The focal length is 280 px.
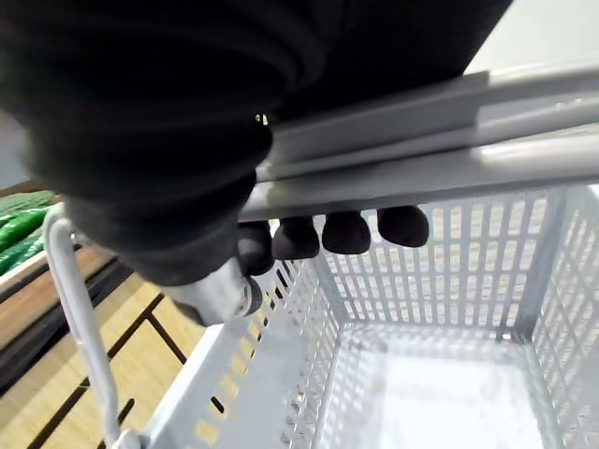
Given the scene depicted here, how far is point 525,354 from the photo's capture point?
29.2 centimetres

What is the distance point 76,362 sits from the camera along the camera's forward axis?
1.407 feet

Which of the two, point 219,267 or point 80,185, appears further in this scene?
point 219,267

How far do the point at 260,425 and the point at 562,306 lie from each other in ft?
0.843

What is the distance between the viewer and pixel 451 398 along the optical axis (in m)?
0.286

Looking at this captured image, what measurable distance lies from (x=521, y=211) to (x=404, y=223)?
183 mm

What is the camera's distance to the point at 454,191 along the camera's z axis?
7.6 cm

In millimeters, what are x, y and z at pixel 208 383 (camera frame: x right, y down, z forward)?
(-53, 91, 176)

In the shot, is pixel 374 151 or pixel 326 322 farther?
pixel 326 322

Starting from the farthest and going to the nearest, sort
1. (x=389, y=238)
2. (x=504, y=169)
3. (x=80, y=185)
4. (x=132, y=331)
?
(x=132, y=331)
(x=389, y=238)
(x=504, y=169)
(x=80, y=185)

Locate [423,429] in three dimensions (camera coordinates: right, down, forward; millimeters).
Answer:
(124, 186, 273)

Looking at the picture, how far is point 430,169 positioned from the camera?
75mm

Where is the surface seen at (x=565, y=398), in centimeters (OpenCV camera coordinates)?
(21.8, 13.1, 22.5)

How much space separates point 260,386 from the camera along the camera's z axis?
0.738 feet

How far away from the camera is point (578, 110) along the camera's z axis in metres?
0.064

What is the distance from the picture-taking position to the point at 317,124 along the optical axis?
0.251 ft

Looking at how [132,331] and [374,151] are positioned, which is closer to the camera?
[374,151]

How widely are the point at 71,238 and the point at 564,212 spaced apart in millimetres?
297

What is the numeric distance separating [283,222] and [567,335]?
0.839 feet

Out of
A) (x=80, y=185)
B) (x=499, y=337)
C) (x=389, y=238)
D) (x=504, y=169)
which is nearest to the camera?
(x=80, y=185)

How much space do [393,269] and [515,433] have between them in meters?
0.175

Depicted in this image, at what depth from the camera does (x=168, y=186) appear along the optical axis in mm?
49
